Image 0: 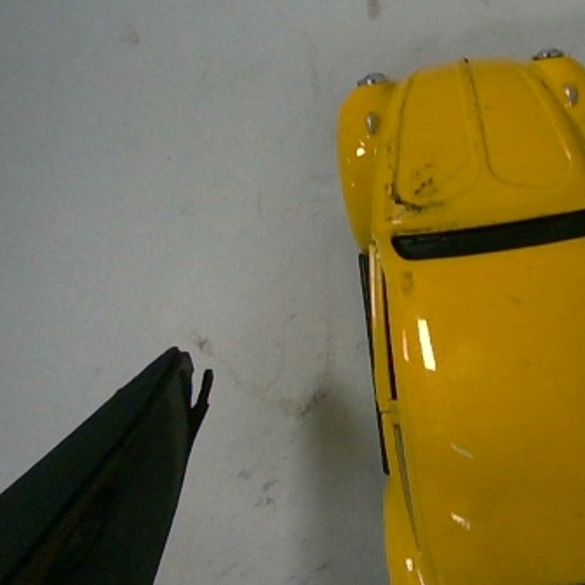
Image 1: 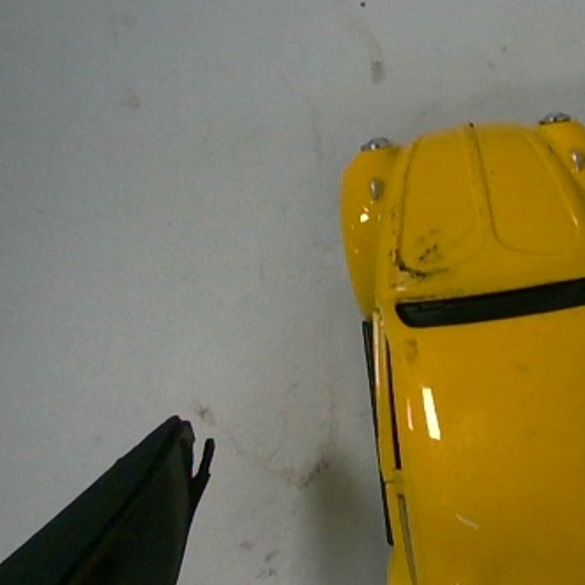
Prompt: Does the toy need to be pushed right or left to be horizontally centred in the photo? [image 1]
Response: left

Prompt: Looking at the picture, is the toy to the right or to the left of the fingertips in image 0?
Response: right

